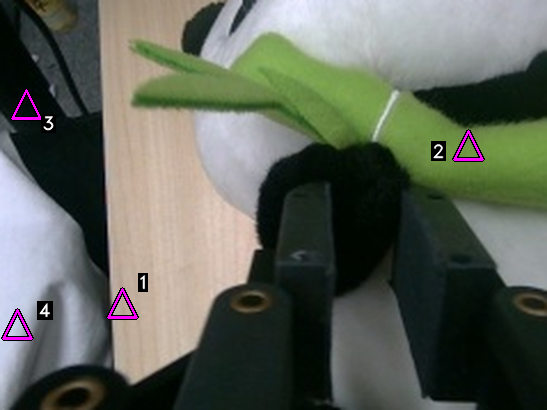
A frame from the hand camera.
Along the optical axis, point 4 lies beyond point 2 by 18.9 centimeters.
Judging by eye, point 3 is 51.4 centimeters from the camera.
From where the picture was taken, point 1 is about 22.6 centimeters away.
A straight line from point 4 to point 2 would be 26.9 centimeters long.
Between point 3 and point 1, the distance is 37.0 centimeters.
